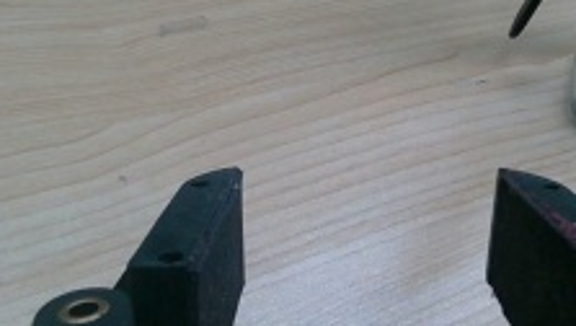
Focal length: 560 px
1. Is the point at (x=512, y=164) in front of the point at (x=551, y=241), as seen from the camera? Return a boolean.
false
2. Which is closer to where the photo was taken from, the point at (x=192, y=249) or the point at (x=267, y=14)? Reply in plain English.
Out of the point at (x=192, y=249) and the point at (x=267, y=14), closest to the camera is the point at (x=192, y=249).
3. From the camera, how far is the point at (x=324, y=112)? Reply in plain English.
The estimated depth of the point at (x=324, y=112) from the camera is 21.4 cm.
4. Say which is more distant from the camera: the point at (x=424, y=161) or the point at (x=120, y=265). Reply in plain English.
Between the point at (x=424, y=161) and the point at (x=120, y=265), the more distant from the lens is the point at (x=424, y=161).
5. distance from the point at (x=324, y=112) to the point at (x=512, y=164)? Reply in plain English.
Taking depth into account, the point at (x=324, y=112) and the point at (x=512, y=164) are 7.3 cm apart.
